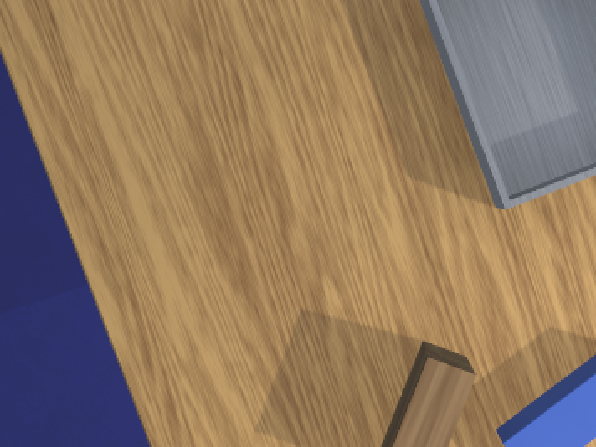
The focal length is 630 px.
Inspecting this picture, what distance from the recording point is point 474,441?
0.356 metres

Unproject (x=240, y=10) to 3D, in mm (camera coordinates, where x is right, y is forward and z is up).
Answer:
(-30, 357, 117)

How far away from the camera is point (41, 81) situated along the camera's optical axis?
0.373m

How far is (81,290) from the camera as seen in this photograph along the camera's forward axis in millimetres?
1206

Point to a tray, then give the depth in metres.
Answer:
(548, 62), 0.335 metres

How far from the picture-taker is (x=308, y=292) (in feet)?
1.189

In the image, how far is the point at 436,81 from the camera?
0.346 metres

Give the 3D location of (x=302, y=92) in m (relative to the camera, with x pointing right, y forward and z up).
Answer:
(0.003, 0.356, 0.073)

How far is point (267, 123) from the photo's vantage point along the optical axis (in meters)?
0.359

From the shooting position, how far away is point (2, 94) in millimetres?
1199

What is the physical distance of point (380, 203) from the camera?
35.4 centimetres

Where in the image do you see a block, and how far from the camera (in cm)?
(424, 419), 32.4 cm
